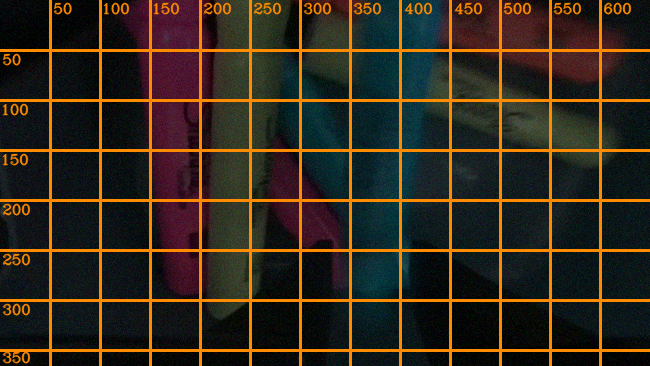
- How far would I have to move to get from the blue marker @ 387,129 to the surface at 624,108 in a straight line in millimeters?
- Roughly 110 millimetres.
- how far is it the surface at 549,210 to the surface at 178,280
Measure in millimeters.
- Roughly 157 millimetres.
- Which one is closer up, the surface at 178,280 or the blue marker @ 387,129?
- The blue marker @ 387,129.
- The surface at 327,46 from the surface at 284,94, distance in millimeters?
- Roughly 19 millimetres.
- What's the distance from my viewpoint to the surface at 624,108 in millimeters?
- Roughly 140 millimetres.
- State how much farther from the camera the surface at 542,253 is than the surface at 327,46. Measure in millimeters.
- Roughly 62 millimetres.
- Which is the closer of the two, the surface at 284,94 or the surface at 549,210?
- The surface at 284,94.
